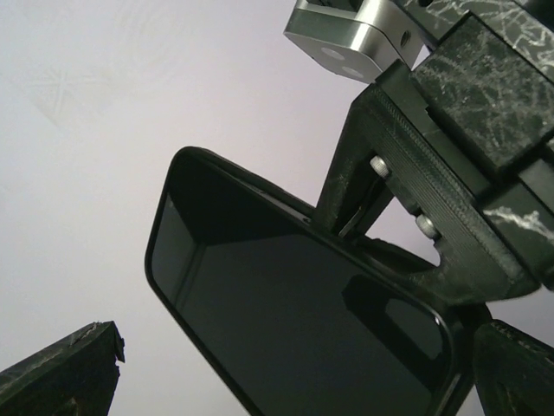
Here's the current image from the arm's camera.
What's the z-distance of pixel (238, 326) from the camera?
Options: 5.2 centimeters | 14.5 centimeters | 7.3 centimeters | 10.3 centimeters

14.5 centimeters

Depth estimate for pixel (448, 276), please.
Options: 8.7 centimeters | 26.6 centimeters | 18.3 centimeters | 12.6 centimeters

8.7 centimeters

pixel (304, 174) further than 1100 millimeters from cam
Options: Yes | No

No

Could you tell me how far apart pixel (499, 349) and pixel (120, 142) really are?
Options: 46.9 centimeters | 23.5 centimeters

46.9 centimeters

